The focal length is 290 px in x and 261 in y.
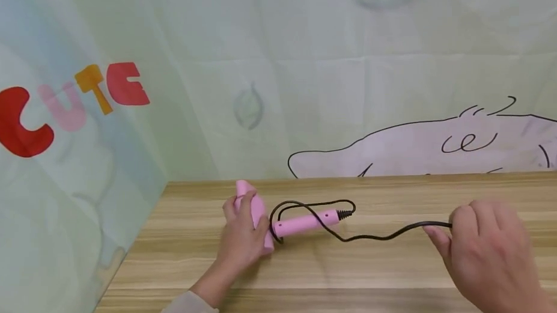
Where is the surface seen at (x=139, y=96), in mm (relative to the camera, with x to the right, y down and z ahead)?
(-278, -134, 613)

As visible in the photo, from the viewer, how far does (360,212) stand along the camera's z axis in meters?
0.635

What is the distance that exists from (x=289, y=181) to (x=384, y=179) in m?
0.235

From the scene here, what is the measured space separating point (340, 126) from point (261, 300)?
1.328 ft

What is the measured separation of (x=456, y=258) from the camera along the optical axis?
0.304 m

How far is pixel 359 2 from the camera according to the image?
46.9 cm

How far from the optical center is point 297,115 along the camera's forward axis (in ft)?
2.021

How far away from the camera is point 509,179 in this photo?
64.8 cm

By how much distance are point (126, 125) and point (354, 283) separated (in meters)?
0.553

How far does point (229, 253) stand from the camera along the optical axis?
46.6 cm

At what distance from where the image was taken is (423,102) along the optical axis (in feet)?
1.878

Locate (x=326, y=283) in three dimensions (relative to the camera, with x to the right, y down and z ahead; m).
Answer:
(0.086, 0.250, 0.515)

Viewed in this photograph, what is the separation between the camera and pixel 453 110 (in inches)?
22.80

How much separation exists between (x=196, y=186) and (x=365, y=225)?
0.428m

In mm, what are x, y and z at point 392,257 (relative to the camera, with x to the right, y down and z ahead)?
(214, 209, 535)

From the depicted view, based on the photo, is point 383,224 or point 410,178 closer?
point 383,224

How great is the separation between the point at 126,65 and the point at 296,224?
458 millimetres

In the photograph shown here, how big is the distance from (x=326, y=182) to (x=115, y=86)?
1.651 ft

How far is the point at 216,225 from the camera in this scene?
26.32 inches

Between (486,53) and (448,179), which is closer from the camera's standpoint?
(486,53)
